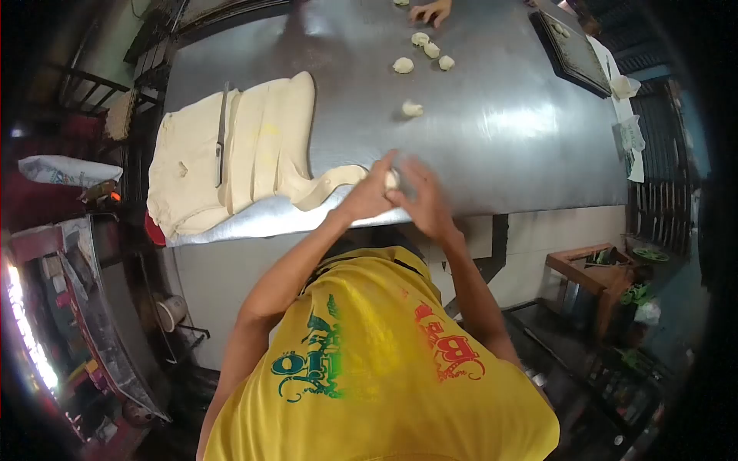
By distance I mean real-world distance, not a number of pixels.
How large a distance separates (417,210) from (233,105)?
0.546 m

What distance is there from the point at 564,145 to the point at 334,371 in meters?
0.943

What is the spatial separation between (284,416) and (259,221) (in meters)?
0.500

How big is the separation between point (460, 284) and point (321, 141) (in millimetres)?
445

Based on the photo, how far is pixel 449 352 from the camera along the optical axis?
0.653 feet

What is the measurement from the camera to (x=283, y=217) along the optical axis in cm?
57.1

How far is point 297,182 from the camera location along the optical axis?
516 mm

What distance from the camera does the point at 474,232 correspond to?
1406 mm

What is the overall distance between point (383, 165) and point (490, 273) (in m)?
1.477

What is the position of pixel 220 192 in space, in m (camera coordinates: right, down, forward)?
(-0.343, -0.102, 0.513)

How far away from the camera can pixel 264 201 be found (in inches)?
22.02

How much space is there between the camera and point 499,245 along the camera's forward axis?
147.0 centimetres

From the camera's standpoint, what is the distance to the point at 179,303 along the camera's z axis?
144.2cm

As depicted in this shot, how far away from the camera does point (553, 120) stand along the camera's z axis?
53.6 centimetres

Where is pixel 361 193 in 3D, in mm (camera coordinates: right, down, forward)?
(8, -69, 413)

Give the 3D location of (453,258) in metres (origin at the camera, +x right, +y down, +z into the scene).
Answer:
(0.169, 0.045, 0.387)

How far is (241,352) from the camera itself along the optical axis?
25.6 centimetres
